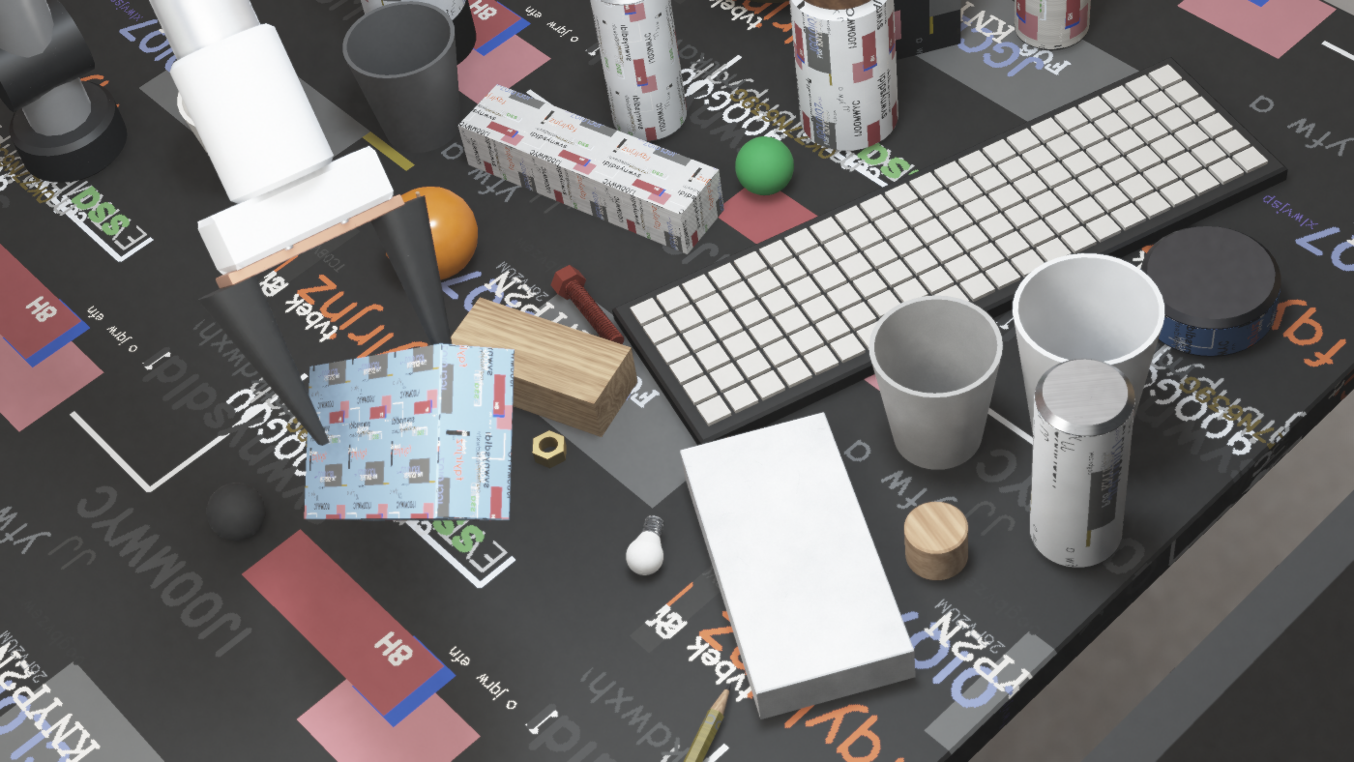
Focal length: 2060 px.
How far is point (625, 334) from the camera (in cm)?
133.6
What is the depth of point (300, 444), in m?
1.31
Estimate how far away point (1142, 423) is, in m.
1.25
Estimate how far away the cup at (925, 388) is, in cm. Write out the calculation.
True size ≈ 10.2 cm
Endpoints: (909, 460), (947, 296)
Size in pixels = √((947 − 909)² + (460 − 296)²) = 168 px
Depth = focal length × true size / size in pixels = 2060 × 10.2 / 168 = 125.1 cm
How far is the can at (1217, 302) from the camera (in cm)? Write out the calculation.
True size ≈ 8.6 cm
Endpoints: (1198, 226), (1231, 353)
Size in pixels = √((1231 − 1198)² + (353 − 226)²) = 131 px
Depth = focal length × true size / size in pixels = 2060 × 8.6 / 131 = 135.2 cm
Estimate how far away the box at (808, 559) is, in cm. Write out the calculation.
True size ≈ 9.2 cm
Endpoints: (719, 588), (871, 540)
Size in pixels = √((871 − 719)² + (588 − 540)²) = 159 px
Depth = focal length × true size / size in pixels = 2060 × 9.2 / 159 = 119.2 cm
